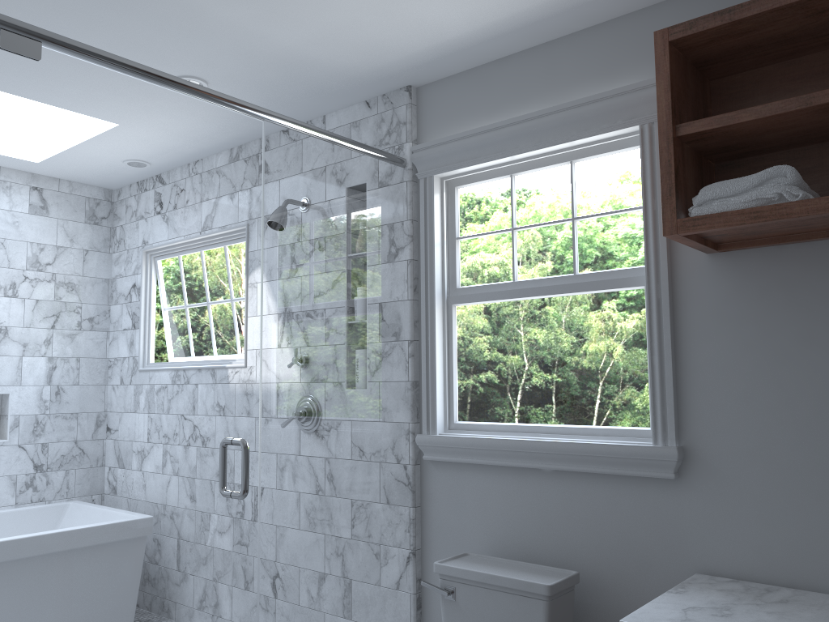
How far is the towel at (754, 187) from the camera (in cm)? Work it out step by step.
Edge pixels: (688, 215), (819, 195)
Actual span: about 34.8 cm
Span in the image = sqrt((819 - 688)^2 + (215 - 195)^2) = 133 px
Focal length: about 720 px
Depth = focal length * actual span / span in the image = 720 * 34.8 / 133 = 188.4 cm
